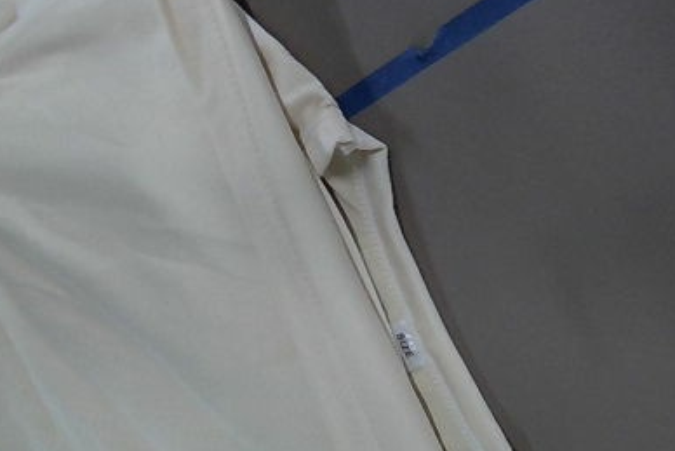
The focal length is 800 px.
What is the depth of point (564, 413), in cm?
28.9
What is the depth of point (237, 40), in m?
0.304
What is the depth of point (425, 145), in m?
0.296
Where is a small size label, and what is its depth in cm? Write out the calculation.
Pixel: (411, 349)
Edge pixels: (398, 321), (419, 365)
Size in the image = √((419 - 398)² + (365 - 321)²) = 49 px
Actual size ≈ 1.9 cm
Distance from the camera = focal length · actual size / size in the image = 800 · 1.9 / 49 = 31.0 cm
